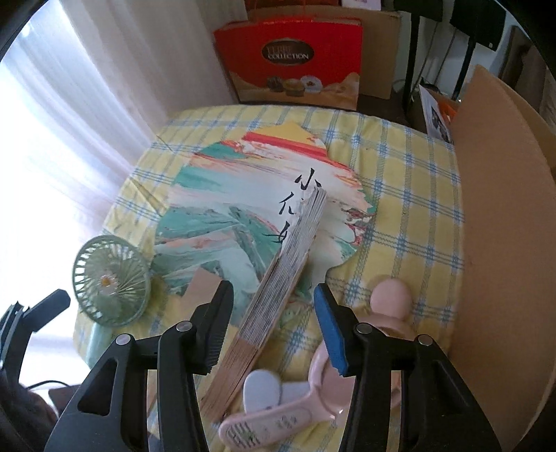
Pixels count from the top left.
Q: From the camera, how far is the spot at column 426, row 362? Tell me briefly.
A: The camera is 50 mm from the spot at column 426, row 362.
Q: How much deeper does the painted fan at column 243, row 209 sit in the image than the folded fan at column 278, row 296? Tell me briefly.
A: My estimate is 36 mm.
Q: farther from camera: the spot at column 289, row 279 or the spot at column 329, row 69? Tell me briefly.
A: Looks like the spot at column 329, row 69.
